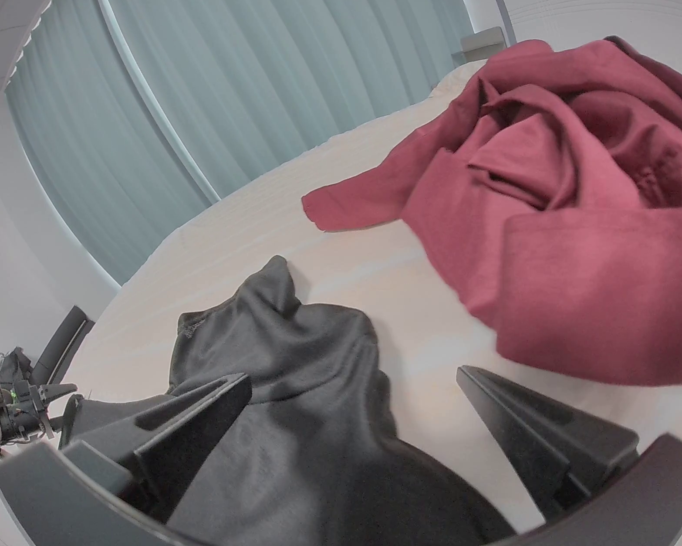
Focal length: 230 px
What distance separates the spot at pixel (x=361, y=309) from the spot at pixel (x=293, y=67)? [mm] Tell me briefly.
=> Roughly 1324 millimetres in a straight line.
What distance separates the spot at pixel (x=361, y=309) from the camera? [mm] Tell me briefly.
=> It's about 140 millimetres away.
What's the range from the camera to the spot at pixel (x=200, y=157)? [mm] Tell me briefly.
=> 1140 millimetres from the camera.
